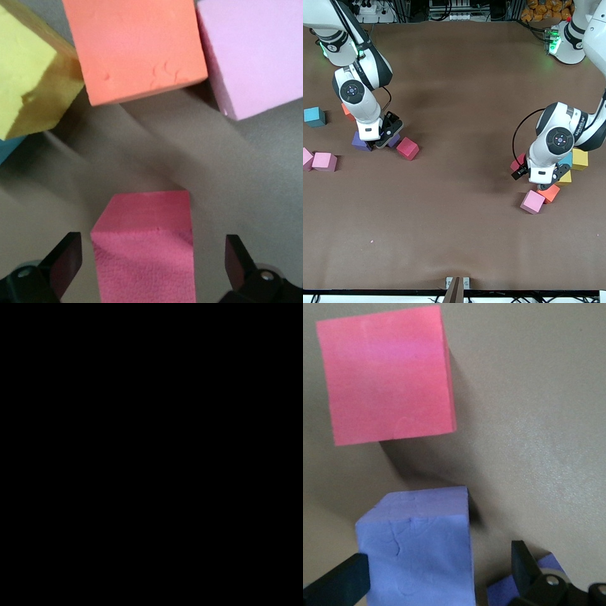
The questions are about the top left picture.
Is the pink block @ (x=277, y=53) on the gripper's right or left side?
right
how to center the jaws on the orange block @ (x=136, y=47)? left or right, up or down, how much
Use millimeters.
left 6 and up 118
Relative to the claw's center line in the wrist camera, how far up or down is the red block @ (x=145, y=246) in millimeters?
up 10
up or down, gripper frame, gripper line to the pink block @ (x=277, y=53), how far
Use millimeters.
up 113
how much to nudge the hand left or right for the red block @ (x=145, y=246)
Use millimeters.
left 3
